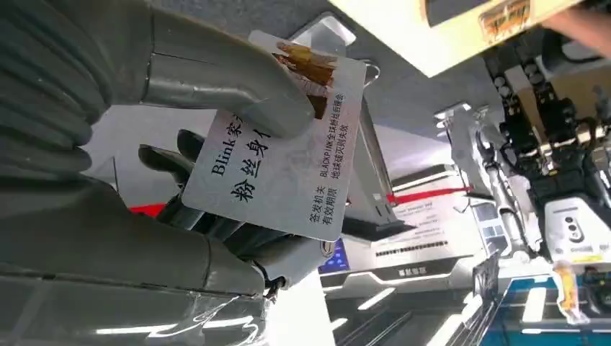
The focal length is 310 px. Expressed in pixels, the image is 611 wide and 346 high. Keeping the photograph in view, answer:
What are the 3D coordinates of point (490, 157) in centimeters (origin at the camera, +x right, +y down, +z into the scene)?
(112.9, -10.9, 189.7)

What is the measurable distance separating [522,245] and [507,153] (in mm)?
532

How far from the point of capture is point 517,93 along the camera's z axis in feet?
5.906

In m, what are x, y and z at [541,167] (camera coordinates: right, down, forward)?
(1.267, -0.041, 1.661)

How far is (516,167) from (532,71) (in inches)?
20.65

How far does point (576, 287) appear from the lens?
1.584 metres

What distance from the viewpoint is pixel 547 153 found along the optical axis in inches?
64.73

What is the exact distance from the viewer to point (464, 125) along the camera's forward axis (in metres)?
3.039

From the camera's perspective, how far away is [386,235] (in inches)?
47.74

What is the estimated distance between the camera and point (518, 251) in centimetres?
178.3

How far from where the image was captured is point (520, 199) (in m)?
1.809

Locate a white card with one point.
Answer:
(281, 144)

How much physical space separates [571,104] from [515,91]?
0.287 meters

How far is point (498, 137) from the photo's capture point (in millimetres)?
1897
